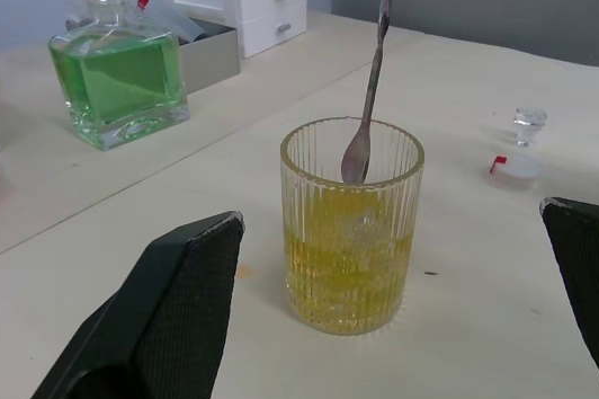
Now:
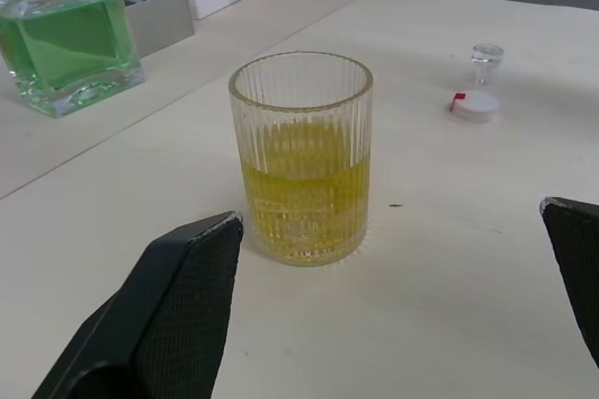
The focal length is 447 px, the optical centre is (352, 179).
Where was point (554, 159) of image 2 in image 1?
hidden
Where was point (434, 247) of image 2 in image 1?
[469, 325]
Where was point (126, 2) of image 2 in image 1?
[180, 42]
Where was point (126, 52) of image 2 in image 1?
[175, 89]
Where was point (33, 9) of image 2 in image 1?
[95, 48]
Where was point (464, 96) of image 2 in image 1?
[505, 160]
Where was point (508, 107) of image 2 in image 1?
[549, 175]
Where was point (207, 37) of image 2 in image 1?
[252, 77]
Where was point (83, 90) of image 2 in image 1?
[132, 125]
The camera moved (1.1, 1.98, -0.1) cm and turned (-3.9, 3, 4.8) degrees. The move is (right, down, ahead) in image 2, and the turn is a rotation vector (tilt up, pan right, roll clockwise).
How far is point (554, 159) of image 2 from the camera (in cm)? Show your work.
Same point in image 1: hidden, so can't triangulate
Depth ≈ 32.8 cm
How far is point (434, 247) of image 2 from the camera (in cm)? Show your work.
Same point in image 1: (469, 325)
Lens distortion: small
Without the rotation = (469, 325) rotated by (3.9, -3, -4.8) degrees = (453, 281)
Parallax in y = 281 - 247 = 34 px
Pixels from centre = 281 - 179 = 102 px
Depth = (focal length · move down - pixels from centre · move ahead) / parallax = (447 · 1.98 - 102 · (-0.1)) / 34 = (885.06 - (-10.2)) / 34 = 895.26 / 34 = 26.3 cm
